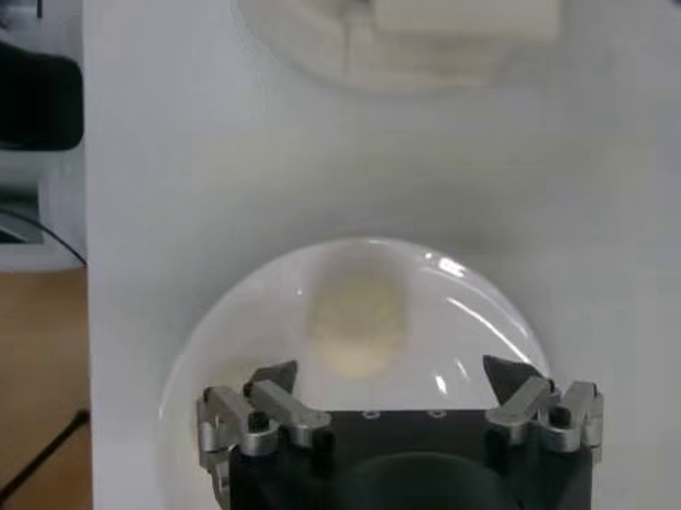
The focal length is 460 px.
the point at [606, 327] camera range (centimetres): 38.4
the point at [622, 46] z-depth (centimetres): 38.8
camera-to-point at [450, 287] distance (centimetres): 35.9
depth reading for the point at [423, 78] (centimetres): 38.1
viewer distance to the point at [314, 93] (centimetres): 37.9
